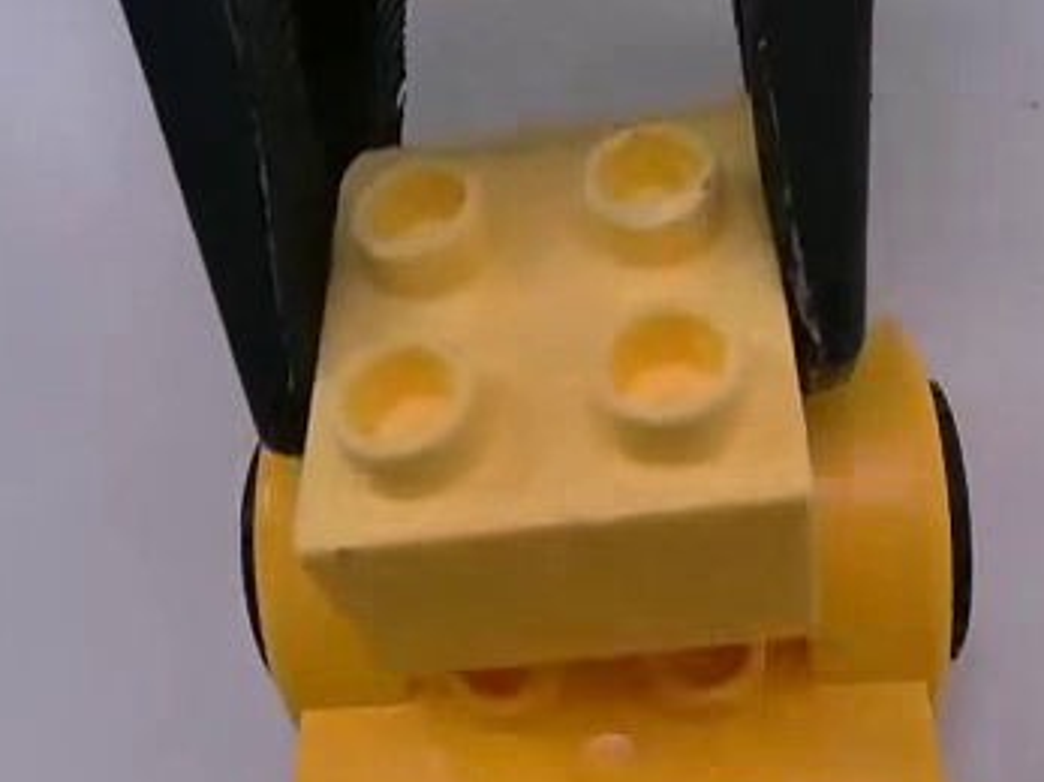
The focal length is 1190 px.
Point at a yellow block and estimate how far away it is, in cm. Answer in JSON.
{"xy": [558, 446], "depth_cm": 7.7}
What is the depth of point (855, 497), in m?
0.092
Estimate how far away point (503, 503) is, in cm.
7.5
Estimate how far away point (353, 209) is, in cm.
8.7
